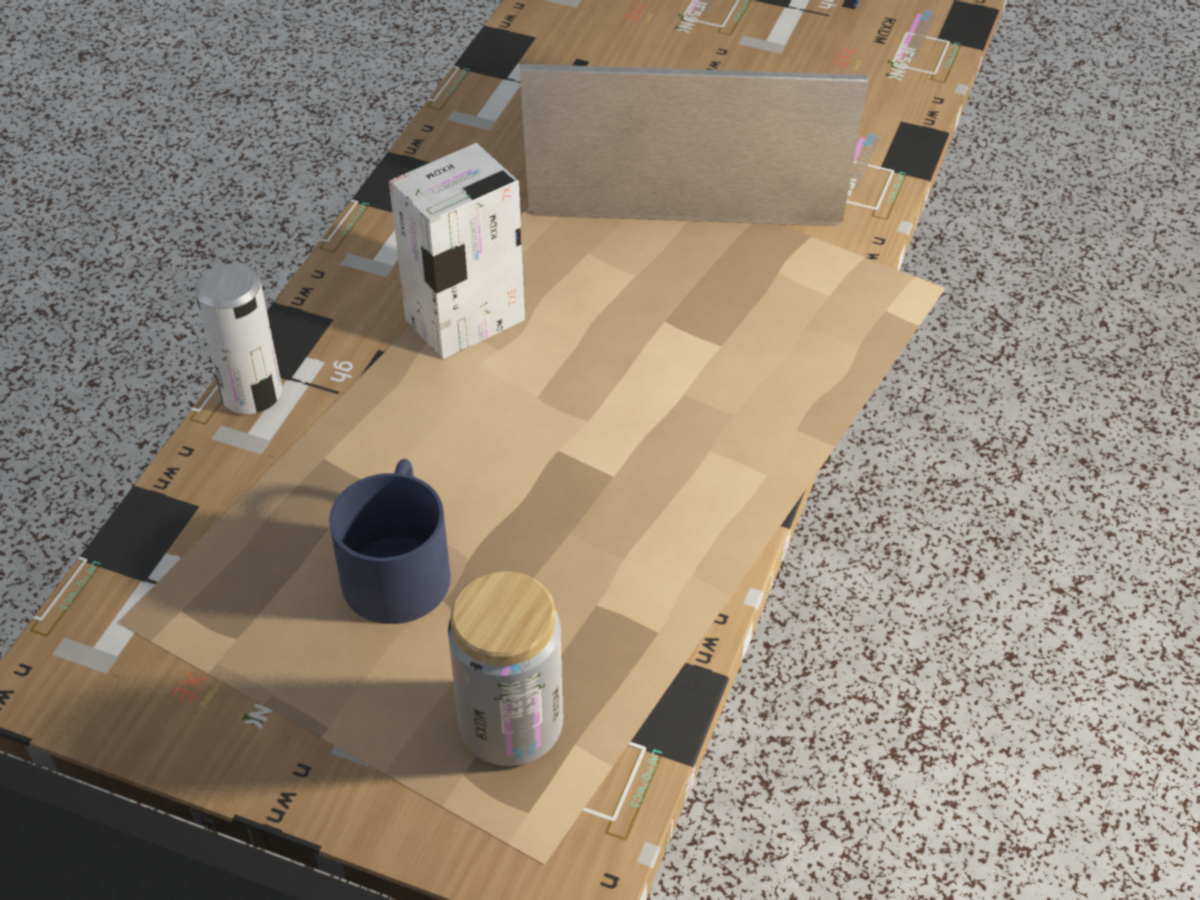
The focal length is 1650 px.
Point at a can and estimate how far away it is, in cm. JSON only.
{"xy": [239, 338], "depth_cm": 136.4}
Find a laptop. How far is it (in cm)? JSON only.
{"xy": [690, 143], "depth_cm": 151.4}
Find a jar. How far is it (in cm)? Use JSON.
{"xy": [506, 668], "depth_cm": 111.1}
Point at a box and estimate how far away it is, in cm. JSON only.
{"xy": [459, 249], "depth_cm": 140.2}
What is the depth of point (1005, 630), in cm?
221.5
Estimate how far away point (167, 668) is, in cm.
126.1
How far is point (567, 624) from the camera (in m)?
1.29
